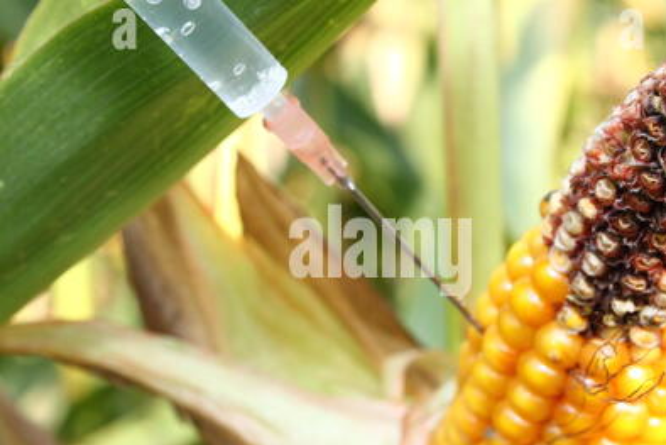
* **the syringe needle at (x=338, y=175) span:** 5.0 centimetres.
